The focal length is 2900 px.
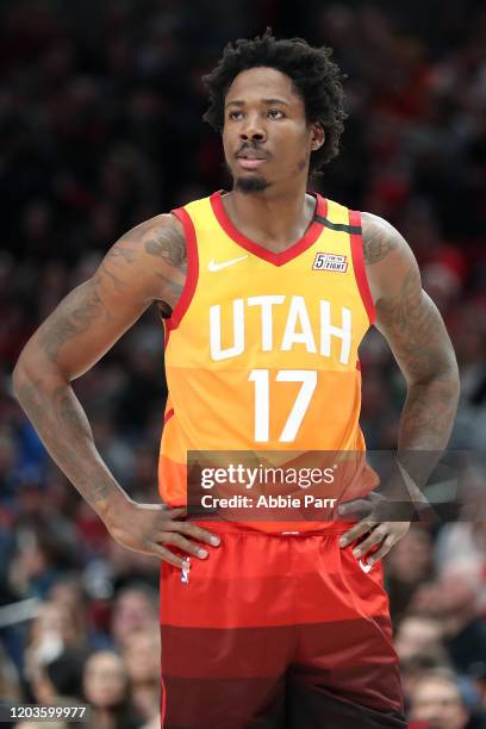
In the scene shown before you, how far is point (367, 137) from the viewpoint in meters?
23.4

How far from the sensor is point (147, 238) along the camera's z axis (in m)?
7.58

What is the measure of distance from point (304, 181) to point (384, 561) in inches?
349

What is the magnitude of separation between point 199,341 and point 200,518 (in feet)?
1.52

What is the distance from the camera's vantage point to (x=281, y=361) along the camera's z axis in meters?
7.36

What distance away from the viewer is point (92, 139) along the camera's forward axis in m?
24.4

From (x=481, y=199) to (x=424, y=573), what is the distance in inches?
310

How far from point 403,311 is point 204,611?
1171 mm

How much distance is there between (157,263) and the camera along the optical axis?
7.52 metres

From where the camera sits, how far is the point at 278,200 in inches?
305

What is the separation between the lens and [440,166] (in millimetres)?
23344

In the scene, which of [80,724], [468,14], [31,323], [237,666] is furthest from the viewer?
[468,14]

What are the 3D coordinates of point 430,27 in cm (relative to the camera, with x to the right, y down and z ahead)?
(177, -317, 2730)

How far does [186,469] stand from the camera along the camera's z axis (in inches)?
295

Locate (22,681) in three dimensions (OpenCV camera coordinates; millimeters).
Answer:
(-1143, 1641, 14984)

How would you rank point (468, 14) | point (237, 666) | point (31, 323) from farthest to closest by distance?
point (468, 14) → point (31, 323) → point (237, 666)

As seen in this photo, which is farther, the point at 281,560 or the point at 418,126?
the point at 418,126

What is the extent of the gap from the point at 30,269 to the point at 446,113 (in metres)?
3.74

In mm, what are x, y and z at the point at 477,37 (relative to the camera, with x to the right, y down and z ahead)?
(2058, -2876, 25484)

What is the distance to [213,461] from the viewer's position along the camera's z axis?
7414 millimetres

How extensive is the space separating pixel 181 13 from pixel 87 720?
60.1ft

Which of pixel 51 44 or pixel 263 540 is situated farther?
pixel 51 44

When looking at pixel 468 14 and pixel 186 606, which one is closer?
pixel 186 606
